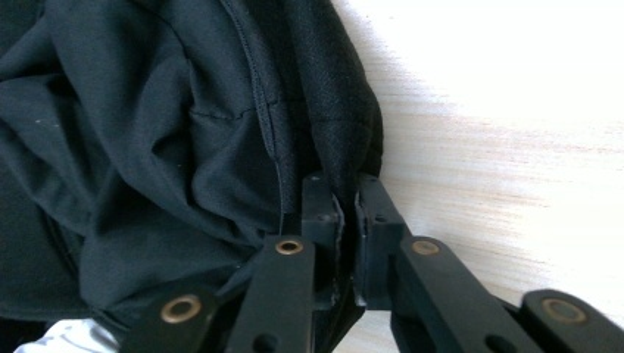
**Question:** Estimate the camera's range to the spot at pixel (561, 172). No need to be exact. Say it as you would aloud.
**Answer:** one hundred twelve millimetres

**Question:** The spot at pixel (561, 172) and the spot at pixel (317, 221): distance? No need to be exact. Say it as you would aloud.
**Answer:** ninety-five millimetres

**Question:** For this photo, is the spot at pixel (498, 37) or the spot at pixel (317, 221) closer to the camera?
**Answer:** the spot at pixel (317, 221)

**Question:** If I'm looking through this camera, how far away is the spot at pixel (376, 58)? No need to be exact. Say it as you would aloud.
**Answer:** one hundred thirty-six millimetres

